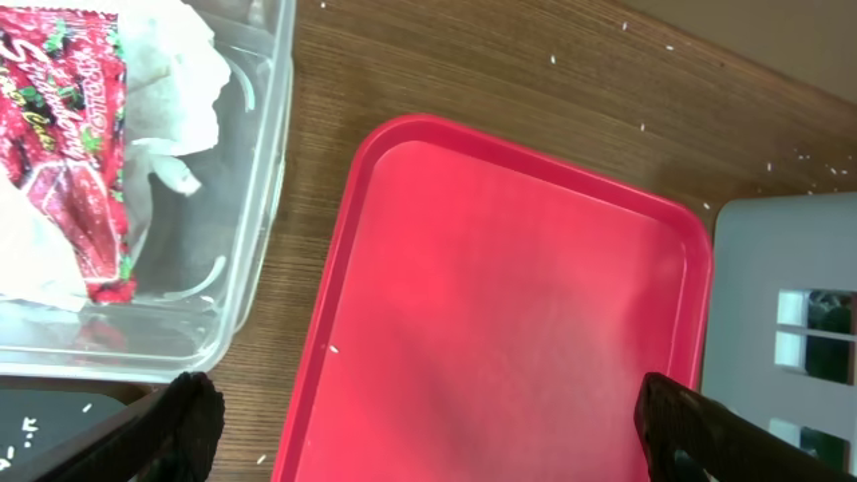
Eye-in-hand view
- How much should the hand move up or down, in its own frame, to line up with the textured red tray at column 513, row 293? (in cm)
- Go 9.8 cm down.
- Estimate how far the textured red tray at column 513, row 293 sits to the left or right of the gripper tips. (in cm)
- Something like 6.1 cm right.
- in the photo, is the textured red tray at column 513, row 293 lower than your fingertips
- No.
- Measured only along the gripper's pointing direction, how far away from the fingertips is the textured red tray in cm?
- 19.4 cm forward.
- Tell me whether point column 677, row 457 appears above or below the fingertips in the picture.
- In the picture, point column 677, row 457 is below the fingertips.
